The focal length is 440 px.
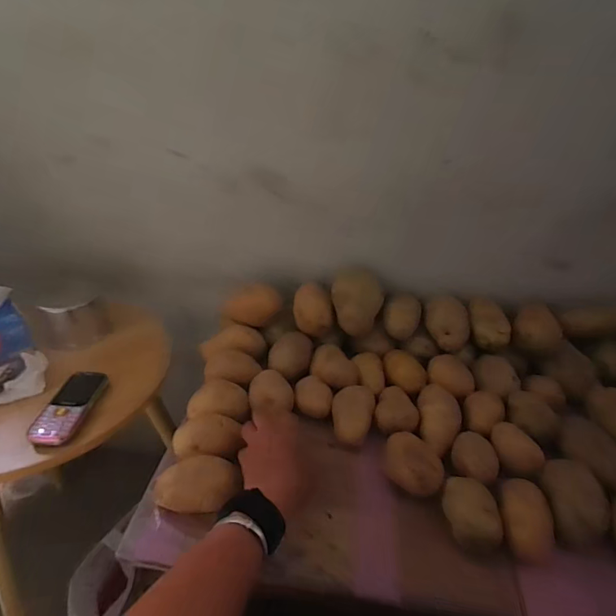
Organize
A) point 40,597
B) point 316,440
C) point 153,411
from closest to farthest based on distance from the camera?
point 316,440, point 153,411, point 40,597

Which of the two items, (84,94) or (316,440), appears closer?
(316,440)

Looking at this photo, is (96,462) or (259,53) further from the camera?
(96,462)

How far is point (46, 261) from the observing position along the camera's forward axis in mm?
843

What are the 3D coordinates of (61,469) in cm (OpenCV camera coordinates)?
(-57.8, 38.0, 104.2)

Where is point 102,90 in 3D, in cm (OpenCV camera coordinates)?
(-32.5, -34.4, 70.5)

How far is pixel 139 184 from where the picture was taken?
77.1 centimetres

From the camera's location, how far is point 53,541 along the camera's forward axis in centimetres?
100.9

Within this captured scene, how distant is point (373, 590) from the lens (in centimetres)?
45.9

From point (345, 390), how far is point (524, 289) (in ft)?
1.108

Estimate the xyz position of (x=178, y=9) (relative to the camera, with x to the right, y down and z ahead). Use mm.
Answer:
(-180, -415, 620)

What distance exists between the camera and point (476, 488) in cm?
47.1

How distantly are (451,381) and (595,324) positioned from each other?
0.290 m

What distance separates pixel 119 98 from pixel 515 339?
28.68 inches

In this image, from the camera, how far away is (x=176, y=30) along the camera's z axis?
2.082 ft

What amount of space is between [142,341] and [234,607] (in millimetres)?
451

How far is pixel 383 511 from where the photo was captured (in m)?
0.507

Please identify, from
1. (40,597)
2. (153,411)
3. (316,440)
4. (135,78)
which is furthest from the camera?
(40,597)

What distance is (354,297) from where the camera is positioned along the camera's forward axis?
2.219 feet

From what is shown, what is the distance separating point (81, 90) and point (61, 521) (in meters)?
0.919

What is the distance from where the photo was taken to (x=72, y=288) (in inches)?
33.90

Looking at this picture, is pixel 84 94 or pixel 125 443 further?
pixel 125 443

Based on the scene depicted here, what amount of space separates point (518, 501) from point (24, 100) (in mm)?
914
